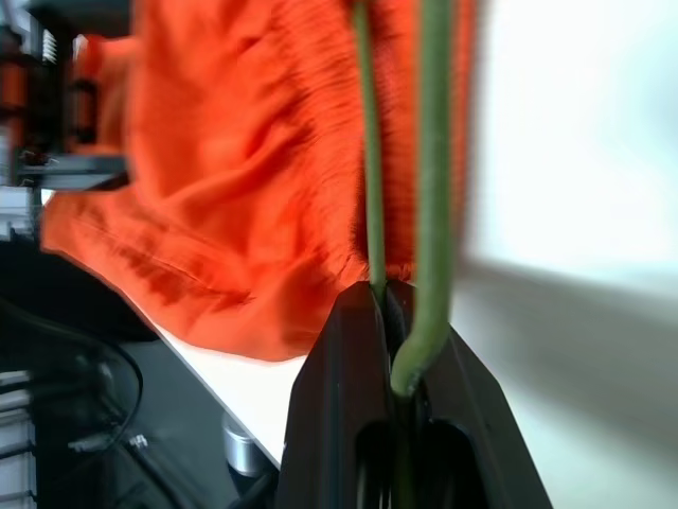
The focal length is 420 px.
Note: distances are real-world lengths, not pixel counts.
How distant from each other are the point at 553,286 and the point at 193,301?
0.394 ft

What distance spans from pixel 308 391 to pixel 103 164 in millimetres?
173

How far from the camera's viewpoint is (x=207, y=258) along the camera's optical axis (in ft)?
0.506

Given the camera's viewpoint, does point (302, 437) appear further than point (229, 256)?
No

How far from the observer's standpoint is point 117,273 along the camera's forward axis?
0.623 ft

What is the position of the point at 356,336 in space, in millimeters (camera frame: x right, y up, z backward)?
(4, -14, -70)

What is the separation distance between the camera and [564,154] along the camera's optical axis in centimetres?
8.8

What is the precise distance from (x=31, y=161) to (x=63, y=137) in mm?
19

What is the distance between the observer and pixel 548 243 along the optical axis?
92 millimetres

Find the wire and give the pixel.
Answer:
(431, 160)

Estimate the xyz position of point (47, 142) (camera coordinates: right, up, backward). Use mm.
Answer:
(-137, 54, -197)

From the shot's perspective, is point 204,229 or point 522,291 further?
point 204,229

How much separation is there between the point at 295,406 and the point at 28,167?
0.647 ft

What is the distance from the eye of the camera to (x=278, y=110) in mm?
121

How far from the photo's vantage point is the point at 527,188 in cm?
9.3

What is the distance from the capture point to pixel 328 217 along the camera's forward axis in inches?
4.29

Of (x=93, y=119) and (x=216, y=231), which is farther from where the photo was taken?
(x=93, y=119)

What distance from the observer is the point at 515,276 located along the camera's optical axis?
0.097m
